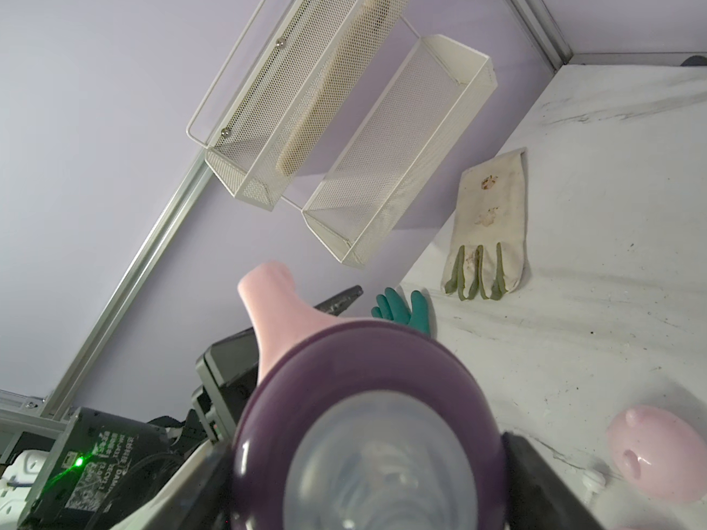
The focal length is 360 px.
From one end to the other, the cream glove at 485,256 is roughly 9.3 inches.
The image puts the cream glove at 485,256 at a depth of 22.0 inches.
